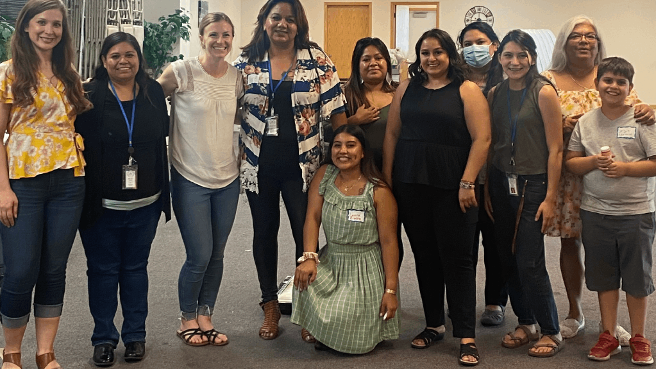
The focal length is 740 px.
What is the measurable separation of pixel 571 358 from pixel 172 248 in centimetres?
293

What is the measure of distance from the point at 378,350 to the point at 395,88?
48.1 inches

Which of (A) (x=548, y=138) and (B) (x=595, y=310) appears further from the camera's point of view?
(B) (x=595, y=310)

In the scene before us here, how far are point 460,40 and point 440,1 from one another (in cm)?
1453

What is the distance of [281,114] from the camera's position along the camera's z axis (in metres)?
3.20

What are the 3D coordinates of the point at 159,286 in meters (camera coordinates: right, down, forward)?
(-0.95, 0.58, 4.20)

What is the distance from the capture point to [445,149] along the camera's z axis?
10.0 ft

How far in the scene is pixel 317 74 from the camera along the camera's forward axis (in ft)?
10.7

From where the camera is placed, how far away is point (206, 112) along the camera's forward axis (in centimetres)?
310

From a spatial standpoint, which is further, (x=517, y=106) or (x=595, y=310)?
(x=595, y=310)

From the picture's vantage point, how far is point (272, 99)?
319 centimetres

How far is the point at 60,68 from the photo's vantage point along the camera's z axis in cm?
279

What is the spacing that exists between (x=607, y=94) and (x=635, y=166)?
31 centimetres

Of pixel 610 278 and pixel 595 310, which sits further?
pixel 595 310

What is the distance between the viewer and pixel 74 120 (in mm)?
2822

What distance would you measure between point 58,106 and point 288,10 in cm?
105

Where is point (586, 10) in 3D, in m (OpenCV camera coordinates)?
(6.00, -4.03, 17.12)

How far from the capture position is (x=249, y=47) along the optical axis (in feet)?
10.8

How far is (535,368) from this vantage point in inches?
119

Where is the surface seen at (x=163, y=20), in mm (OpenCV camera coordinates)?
(-2193, -2193, 9853)

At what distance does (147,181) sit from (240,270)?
1.79 meters
